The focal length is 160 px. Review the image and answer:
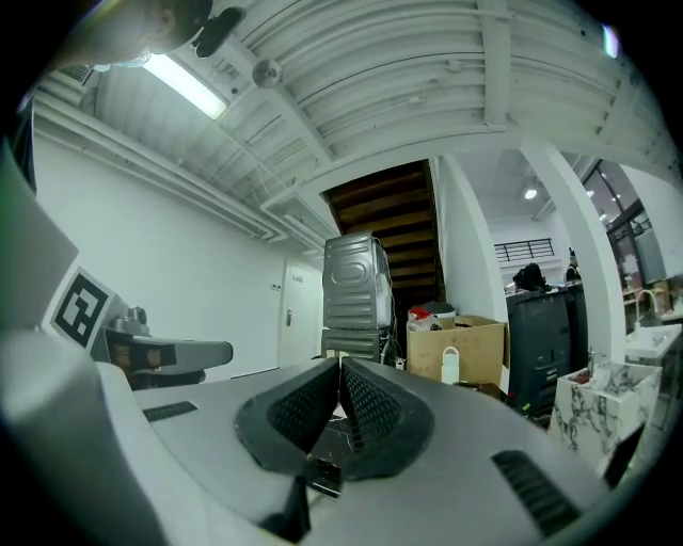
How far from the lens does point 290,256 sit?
3.043 m

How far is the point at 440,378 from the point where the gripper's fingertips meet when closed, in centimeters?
90.6

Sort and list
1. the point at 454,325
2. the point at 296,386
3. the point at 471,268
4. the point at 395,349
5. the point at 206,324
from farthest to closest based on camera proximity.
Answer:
the point at 206,324, the point at 395,349, the point at 471,268, the point at 454,325, the point at 296,386

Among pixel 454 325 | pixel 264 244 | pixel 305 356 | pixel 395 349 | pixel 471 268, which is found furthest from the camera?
pixel 305 356

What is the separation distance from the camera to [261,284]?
2.454m

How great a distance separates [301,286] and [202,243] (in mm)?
1936

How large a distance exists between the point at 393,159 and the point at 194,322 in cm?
285.2

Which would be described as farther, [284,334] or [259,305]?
[284,334]

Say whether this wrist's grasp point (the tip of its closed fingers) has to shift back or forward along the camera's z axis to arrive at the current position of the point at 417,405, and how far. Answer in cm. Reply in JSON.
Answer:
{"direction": "back", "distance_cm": 5.2}

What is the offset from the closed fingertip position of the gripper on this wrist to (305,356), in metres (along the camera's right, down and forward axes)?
(-0.750, 1.629, 2.988)

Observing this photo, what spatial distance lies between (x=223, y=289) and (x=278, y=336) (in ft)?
3.984

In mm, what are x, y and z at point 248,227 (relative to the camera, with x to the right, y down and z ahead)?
(-1414, -723, 2169)

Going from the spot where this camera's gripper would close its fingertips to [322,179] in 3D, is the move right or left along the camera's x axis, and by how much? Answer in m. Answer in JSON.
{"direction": "left", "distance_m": 0.201}

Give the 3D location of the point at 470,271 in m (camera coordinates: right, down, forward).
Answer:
(1.121, -0.038, 1.199)

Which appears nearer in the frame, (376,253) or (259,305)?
(376,253)

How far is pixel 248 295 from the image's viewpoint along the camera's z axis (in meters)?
2.221

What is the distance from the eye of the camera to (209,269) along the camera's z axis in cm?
175.9

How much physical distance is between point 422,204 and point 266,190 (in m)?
1.957

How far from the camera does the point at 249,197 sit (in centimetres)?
202.0

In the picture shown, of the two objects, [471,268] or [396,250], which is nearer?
[471,268]

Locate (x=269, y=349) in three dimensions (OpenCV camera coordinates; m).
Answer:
(-1.211, 1.226, 2.415)

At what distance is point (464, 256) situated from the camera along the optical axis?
129.3 cm

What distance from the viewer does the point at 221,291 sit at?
1878 mm

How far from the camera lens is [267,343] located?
2.397m

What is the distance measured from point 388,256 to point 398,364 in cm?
184.7

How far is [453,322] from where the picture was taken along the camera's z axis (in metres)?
1.043

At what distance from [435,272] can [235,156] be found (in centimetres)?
308.7
